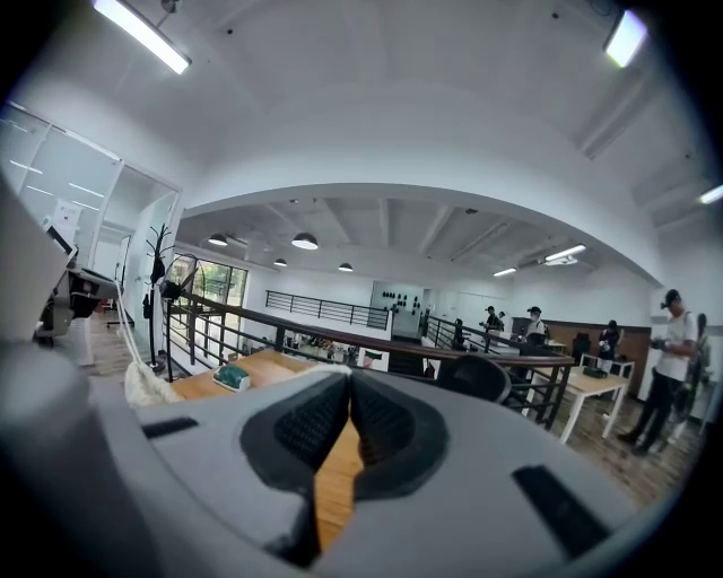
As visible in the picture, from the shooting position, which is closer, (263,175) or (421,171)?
(421,171)

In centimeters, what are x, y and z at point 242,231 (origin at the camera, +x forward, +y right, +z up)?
(530.2, -384.7, 204.2)

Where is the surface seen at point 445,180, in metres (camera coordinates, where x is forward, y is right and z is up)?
(1.070, 0.712, 0.830)

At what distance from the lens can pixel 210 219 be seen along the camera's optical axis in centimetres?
428.6

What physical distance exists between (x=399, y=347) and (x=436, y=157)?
1.508 meters

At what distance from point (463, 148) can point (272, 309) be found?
805.3 cm

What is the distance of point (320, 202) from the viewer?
4141mm

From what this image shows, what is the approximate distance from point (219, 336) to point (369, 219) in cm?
737.6

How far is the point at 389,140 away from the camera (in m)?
1.193

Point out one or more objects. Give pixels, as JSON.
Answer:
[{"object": "bag", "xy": [142, 390]}]

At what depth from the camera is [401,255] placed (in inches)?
259.18

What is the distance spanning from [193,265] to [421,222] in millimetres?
7616

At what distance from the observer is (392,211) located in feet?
13.994

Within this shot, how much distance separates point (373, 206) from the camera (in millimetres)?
4177

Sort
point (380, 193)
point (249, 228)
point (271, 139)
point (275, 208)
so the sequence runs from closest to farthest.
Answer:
point (380, 193) → point (271, 139) → point (275, 208) → point (249, 228)

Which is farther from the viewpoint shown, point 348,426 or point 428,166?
point 428,166

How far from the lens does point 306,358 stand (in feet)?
4.077

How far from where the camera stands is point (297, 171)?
4.398 ft
